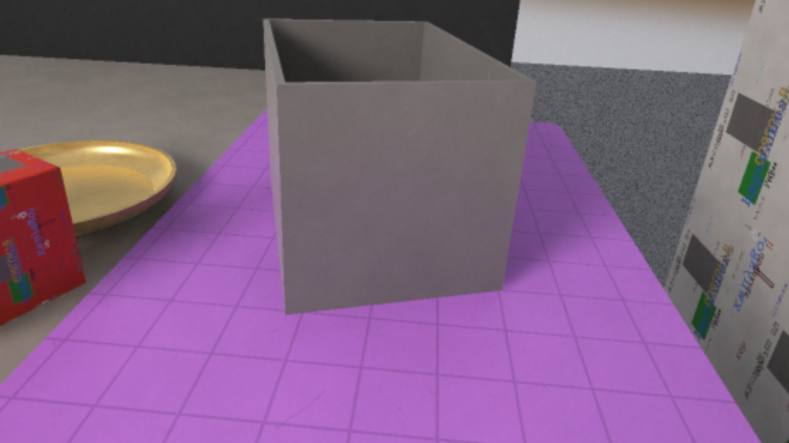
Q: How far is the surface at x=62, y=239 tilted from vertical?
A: 0 deg
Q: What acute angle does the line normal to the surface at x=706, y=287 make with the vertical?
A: 90 deg
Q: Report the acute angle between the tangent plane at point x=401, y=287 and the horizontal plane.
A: 90 deg
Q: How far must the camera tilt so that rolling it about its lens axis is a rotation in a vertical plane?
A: 29 deg
